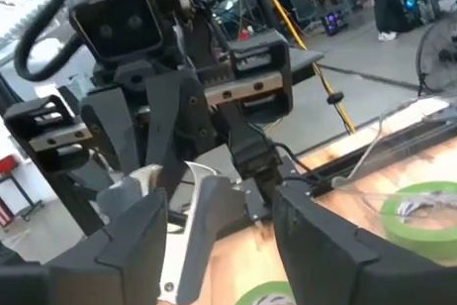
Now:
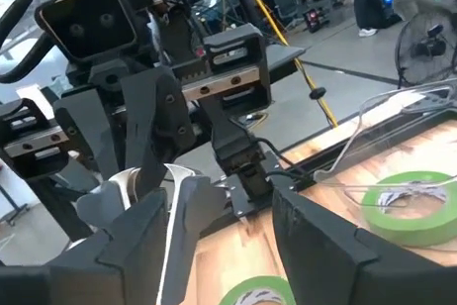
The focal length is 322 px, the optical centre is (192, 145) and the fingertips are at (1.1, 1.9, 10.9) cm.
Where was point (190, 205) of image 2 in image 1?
[209, 205]
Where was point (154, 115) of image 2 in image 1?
[177, 116]
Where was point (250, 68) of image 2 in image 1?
[273, 75]
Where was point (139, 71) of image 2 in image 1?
[163, 73]
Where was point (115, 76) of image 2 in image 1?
[140, 77]
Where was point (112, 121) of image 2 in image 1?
[135, 120]
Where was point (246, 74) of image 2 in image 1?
[269, 81]
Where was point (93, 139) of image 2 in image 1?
[116, 136]
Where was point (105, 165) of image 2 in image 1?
[126, 163]
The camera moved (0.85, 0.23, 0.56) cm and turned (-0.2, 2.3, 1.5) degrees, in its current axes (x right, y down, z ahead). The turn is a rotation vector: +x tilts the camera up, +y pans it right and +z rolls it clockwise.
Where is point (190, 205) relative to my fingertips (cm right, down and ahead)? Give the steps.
Same point in image 1: (209, 205)
Lens distortion: small
With the camera's turn undone = (209, 205) rotated by (0.2, -2.3, -1.5) degrees = (198, 203)
Shift in x = 198 - 190 = 8 px, too small to triangulate
Depth ≈ 13.7 cm
Right of the camera = (x - centre x) · depth / focal length = (190 - 192) · 13.7 / 322 = -0.1 cm
Down from the camera = (y - centre y) · depth / focal length = (205 - 145) · 13.7 / 322 = 2.6 cm
Offset = (right, down, depth) - fingertips = (-0.1, 2.6, 13.7) - (1.1, 1.9, 10.9) = (-1.2, 0.7, 2.8) cm
If I closed now, would that point be between the fingertips? no
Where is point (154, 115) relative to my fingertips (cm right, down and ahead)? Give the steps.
Same point in image 1: (177, 116)
Lens distortion: small
With the camera's turn undone = (177, 116) rotated by (0.2, -2.3, -1.5) degrees = (163, 115)
Shift in x = 163 - 154 = 9 px, too small to triangulate
Depth ≈ 17.1 cm
Right of the camera = (x - centre x) · depth / focal length = (154 - 192) · 17.1 / 322 = -2.0 cm
Down from the camera = (y - centre y) · depth / focal length = (115 - 145) · 17.1 / 322 = -1.6 cm
Offset = (right, down, depth) - fingertips = (-2.0, -1.6, 17.1) - (1.1, 1.9, 10.9) = (-3.1, -3.5, 6.2) cm
If I closed now, would that point be between the fingertips? no
